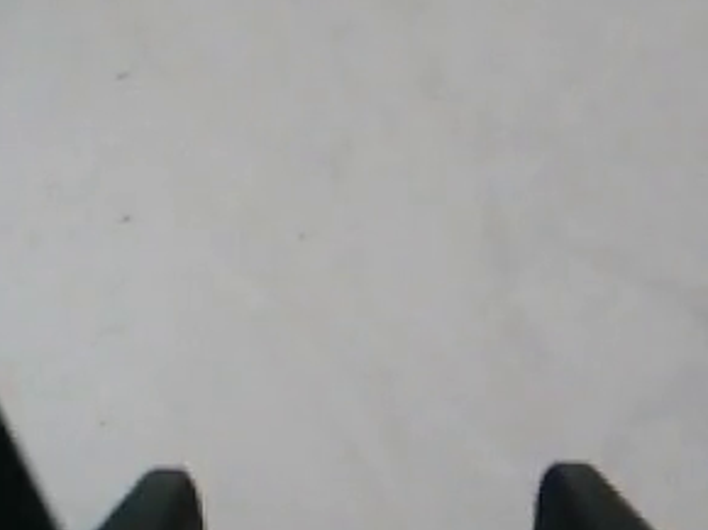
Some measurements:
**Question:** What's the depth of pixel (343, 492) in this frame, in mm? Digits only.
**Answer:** 238

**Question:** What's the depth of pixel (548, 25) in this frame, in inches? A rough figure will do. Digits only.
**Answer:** 8

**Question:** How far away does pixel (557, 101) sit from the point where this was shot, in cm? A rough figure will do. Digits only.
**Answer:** 21

